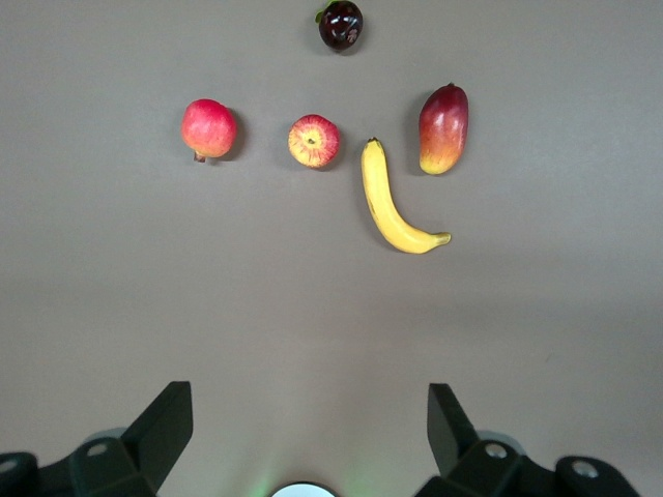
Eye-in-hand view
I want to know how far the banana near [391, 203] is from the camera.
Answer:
584 millimetres.
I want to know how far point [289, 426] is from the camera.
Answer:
688 millimetres.
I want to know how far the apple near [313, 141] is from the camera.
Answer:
548 millimetres.
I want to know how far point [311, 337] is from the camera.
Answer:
659 millimetres.
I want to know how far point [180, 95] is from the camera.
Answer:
604 millimetres.
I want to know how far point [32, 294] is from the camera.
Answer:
666 millimetres.
